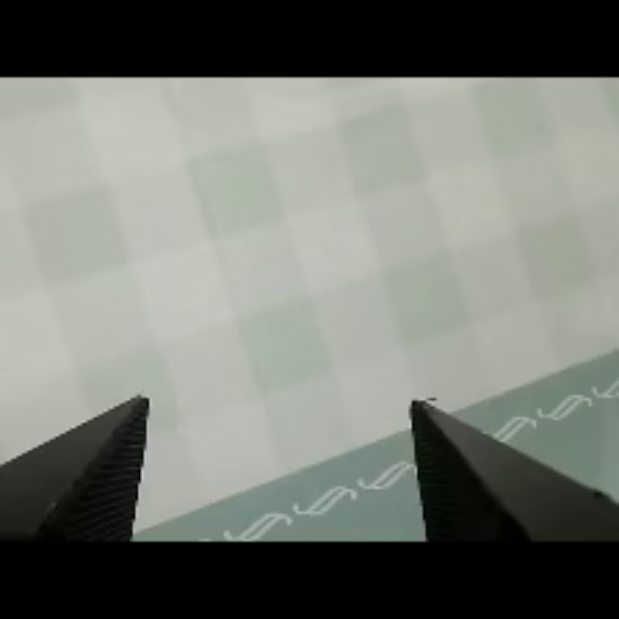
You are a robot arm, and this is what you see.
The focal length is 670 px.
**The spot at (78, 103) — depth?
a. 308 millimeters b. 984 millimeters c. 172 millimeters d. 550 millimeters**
a

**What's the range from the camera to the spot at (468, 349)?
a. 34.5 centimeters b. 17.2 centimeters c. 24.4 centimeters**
a

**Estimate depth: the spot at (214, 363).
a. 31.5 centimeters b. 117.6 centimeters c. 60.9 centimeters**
a

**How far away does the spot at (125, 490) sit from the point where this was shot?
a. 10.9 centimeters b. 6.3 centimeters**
a

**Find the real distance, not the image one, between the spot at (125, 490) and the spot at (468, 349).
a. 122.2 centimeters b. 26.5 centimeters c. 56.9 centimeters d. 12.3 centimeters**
b

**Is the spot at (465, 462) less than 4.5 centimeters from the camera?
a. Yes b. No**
b

